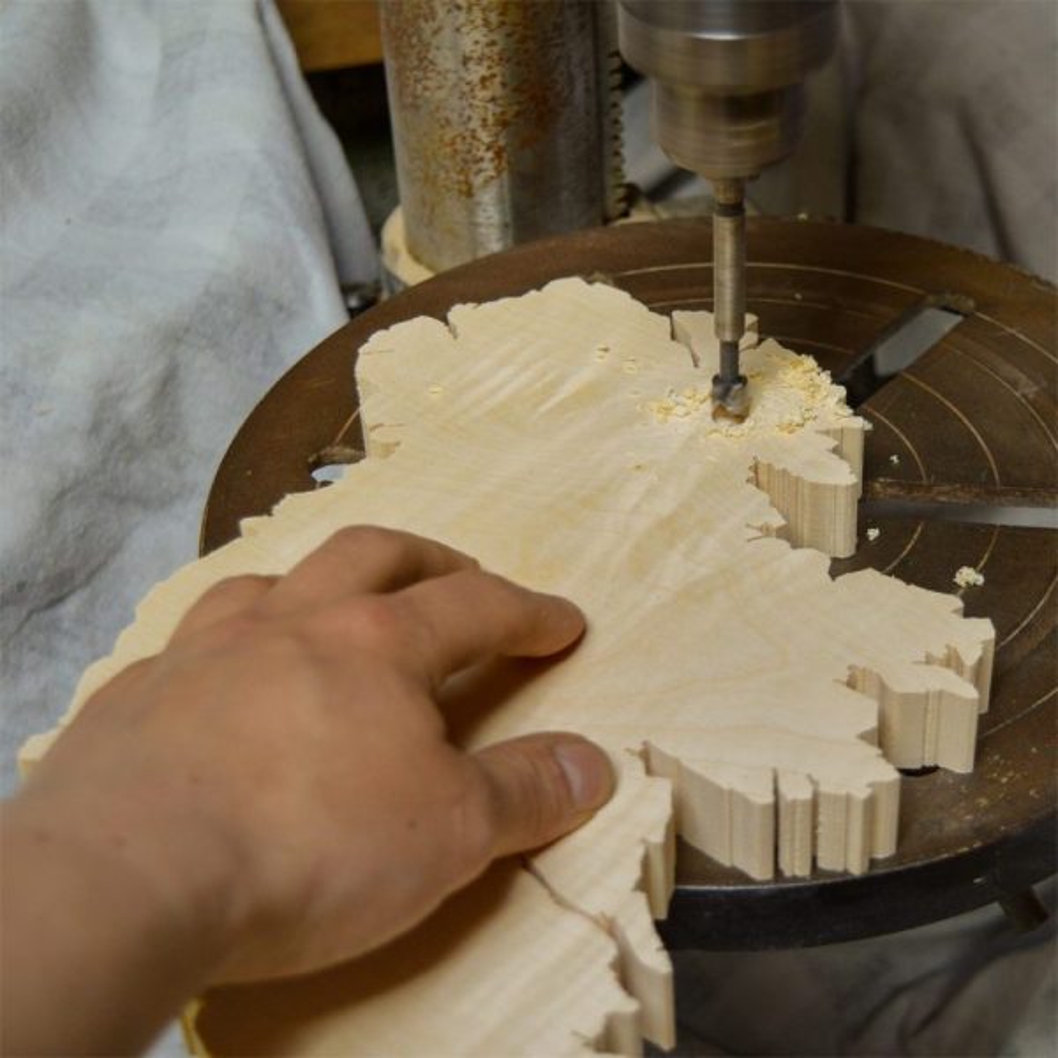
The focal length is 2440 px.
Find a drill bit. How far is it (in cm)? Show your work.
Pixel: (729, 295)
Endpoints: (729, 180), (730, 417)
Size in pixels = √((730 - 729)² + (417 - 180)²) = 237 px
Real size ≈ 7.5 cm
Distance from the camera = focal length × real size / size in pixels = 2440 × 7.5 / 237 = 77.2 cm
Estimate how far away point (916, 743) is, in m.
0.719
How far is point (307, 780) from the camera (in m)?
0.635
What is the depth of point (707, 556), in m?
0.758
